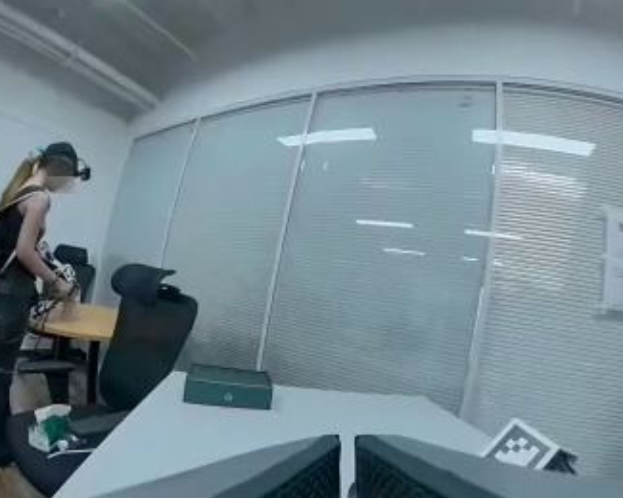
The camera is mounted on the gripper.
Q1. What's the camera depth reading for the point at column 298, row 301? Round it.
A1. In camera coordinates, the point at column 298, row 301 has a depth of 1.5 m.

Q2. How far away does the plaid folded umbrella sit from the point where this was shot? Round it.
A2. I can't spot any plaid folded umbrella.

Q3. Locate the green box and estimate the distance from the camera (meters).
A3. column 227, row 384, 0.7 m

